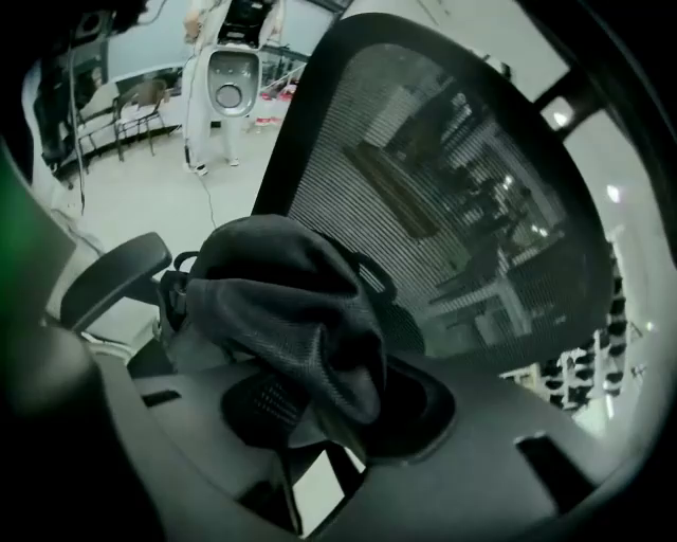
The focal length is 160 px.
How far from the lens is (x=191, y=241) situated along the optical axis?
0.752 meters

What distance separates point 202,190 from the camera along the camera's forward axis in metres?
0.907

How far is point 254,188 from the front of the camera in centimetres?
112.8

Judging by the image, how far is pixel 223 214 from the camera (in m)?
0.919

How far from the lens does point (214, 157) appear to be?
109.3 cm

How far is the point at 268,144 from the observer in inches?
59.02

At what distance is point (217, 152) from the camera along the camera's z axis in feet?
3.715
